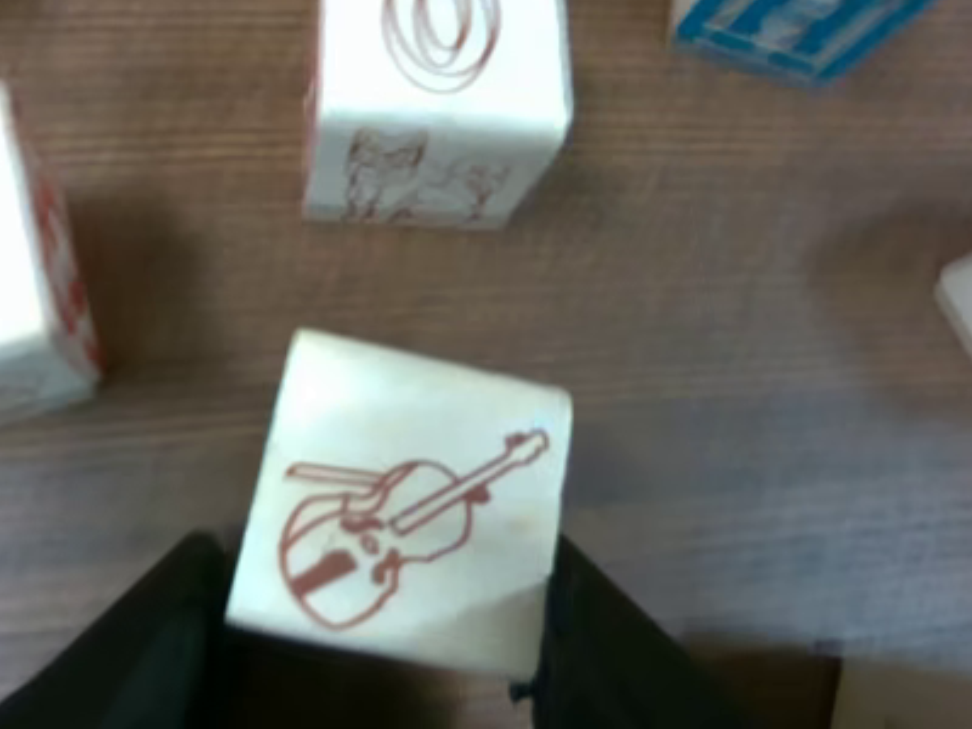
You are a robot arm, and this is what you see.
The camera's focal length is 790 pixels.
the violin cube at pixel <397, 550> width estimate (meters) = 0.03
